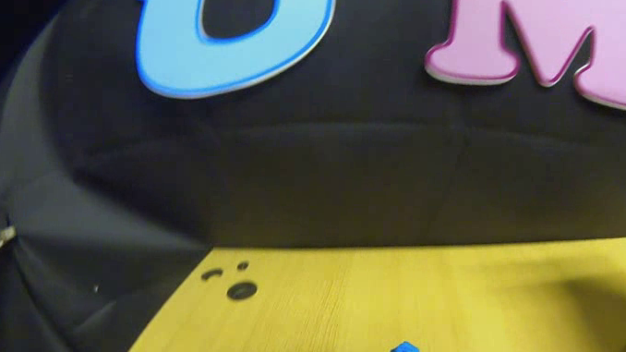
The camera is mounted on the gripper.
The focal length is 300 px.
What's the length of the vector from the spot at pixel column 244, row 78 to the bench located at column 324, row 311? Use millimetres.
About 380 mm apart.

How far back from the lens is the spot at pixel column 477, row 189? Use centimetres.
I'd say 38.4 cm.

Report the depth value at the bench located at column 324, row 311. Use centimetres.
That's 37.9 cm.

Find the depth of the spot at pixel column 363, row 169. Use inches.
Its depth is about 16.2 in.

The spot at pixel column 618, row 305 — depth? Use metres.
Its depth is about 0.220 m.

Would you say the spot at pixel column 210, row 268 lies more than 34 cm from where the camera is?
yes

